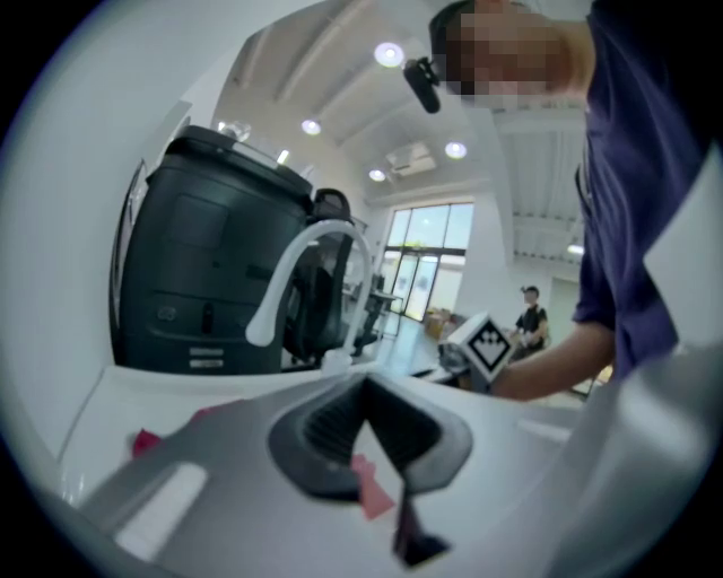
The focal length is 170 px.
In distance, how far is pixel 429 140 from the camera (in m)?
3.581

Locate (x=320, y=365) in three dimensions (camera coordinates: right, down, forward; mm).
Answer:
(-276, 484, 1027)

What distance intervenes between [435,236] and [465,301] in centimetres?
240.3

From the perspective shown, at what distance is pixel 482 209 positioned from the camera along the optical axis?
396.2 cm

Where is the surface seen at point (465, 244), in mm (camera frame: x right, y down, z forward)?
(3041, -1368, 4492)

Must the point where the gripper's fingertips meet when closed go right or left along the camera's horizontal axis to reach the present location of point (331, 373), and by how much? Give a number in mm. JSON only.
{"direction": "left", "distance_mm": 72}

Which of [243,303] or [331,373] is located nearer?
[331,373]

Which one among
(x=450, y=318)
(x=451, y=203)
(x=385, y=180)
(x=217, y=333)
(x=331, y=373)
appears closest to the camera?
(x=331, y=373)

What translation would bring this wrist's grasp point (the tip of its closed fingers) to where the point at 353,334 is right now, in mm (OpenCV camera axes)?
(-29, 38, 234)

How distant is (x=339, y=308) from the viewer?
78.7 centimetres

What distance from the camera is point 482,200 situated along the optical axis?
3.970 m

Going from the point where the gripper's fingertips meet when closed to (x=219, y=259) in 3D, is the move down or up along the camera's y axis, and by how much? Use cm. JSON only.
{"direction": "up", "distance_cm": 13.8}

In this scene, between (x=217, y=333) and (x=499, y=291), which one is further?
(x=499, y=291)

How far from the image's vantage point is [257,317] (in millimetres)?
164

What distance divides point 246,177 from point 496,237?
5.179 metres

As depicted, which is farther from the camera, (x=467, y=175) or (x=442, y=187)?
(x=442, y=187)

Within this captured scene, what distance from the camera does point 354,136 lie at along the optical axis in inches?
165.52

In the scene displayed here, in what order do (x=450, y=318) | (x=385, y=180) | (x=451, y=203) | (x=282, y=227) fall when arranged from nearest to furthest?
(x=282, y=227)
(x=450, y=318)
(x=451, y=203)
(x=385, y=180)

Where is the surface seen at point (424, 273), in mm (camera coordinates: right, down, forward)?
(2000, -550, 5367)

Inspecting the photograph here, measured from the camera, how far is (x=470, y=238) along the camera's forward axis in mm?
4185

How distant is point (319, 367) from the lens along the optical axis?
100.9 cm

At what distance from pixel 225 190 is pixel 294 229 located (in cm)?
24.6

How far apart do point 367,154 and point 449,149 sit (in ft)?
9.191

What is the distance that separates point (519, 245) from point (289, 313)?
467.5cm

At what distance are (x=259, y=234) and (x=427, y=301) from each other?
17.333 ft

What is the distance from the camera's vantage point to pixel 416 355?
8.224 feet

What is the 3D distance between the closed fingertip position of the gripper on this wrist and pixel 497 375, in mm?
181
